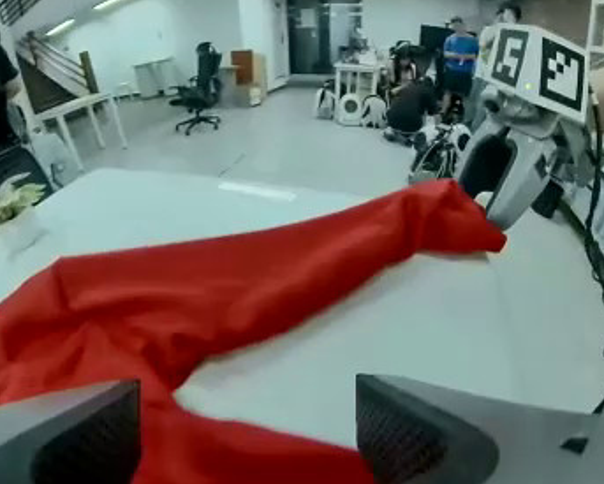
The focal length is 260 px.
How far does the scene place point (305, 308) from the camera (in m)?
0.188

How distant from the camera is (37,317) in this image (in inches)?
4.87

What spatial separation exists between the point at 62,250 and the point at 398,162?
2.808 metres

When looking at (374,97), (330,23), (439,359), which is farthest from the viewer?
(330,23)

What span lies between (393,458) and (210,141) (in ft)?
11.014

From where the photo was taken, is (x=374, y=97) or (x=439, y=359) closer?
(x=439, y=359)

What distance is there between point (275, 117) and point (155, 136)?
1758 mm

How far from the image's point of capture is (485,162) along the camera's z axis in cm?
27.1

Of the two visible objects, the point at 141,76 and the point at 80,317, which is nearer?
the point at 80,317

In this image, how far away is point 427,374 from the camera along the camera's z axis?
0.525 ft

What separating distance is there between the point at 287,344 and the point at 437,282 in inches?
5.57

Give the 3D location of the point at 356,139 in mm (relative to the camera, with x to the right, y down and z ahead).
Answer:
(660, -1195, 3037)

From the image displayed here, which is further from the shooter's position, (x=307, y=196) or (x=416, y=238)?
(x=307, y=196)

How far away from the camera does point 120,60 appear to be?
4.253 meters

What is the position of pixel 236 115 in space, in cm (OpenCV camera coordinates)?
(-97.2, -200.8, 384.1)

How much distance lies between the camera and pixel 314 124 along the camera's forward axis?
11.370ft

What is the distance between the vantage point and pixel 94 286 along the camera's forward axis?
0.154 m

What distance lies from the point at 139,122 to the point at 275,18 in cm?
382.2

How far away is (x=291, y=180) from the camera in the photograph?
223.6 centimetres

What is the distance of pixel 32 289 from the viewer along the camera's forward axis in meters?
0.130

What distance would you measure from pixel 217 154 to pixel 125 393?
2925 millimetres

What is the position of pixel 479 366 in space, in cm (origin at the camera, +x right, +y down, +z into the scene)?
(12.8, 8.6, 16.4)

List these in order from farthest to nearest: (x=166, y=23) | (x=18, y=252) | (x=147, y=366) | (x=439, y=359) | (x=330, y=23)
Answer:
(x=330, y=23)
(x=166, y=23)
(x=18, y=252)
(x=439, y=359)
(x=147, y=366)
